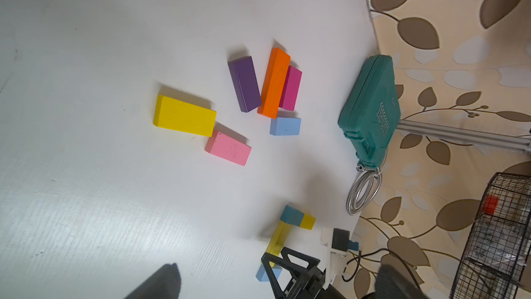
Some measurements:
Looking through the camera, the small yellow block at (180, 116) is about 0.215 meters away.
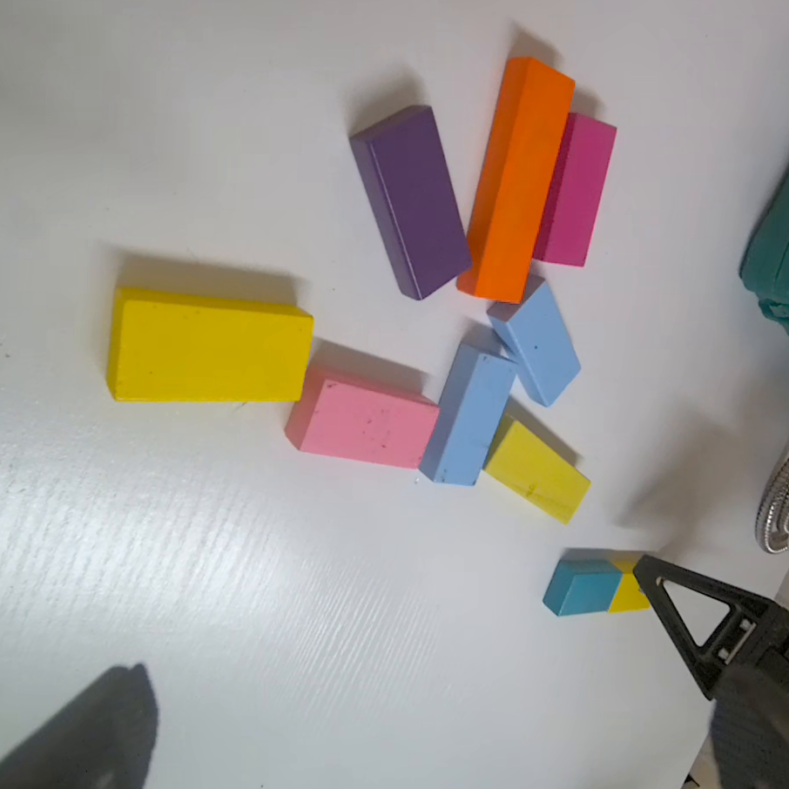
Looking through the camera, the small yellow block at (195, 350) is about 0.181 meters away.
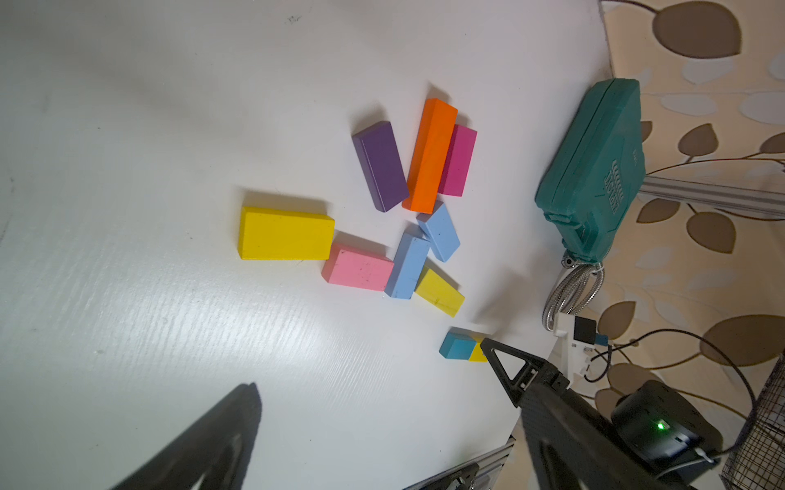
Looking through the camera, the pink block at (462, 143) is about 0.254 meters away.
